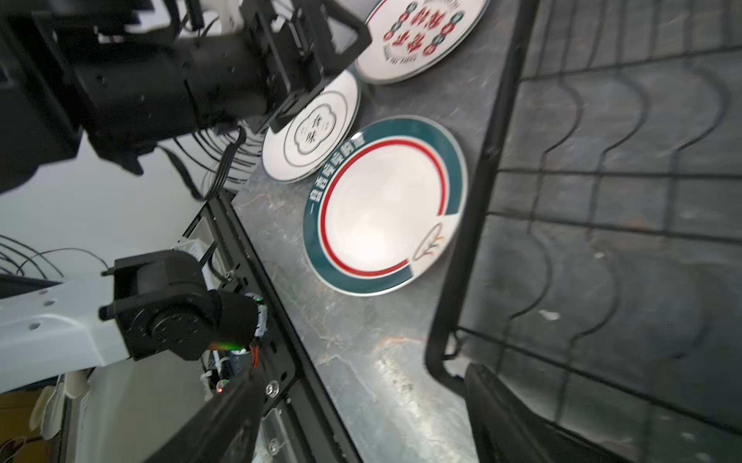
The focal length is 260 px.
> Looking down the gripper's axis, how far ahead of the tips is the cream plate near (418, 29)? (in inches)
Still 15.5in.
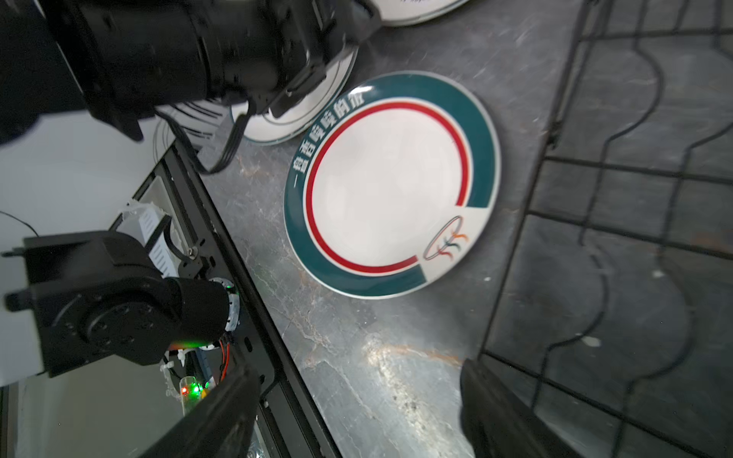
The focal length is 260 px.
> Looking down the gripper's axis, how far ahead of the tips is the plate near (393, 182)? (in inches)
Still 6.7in.
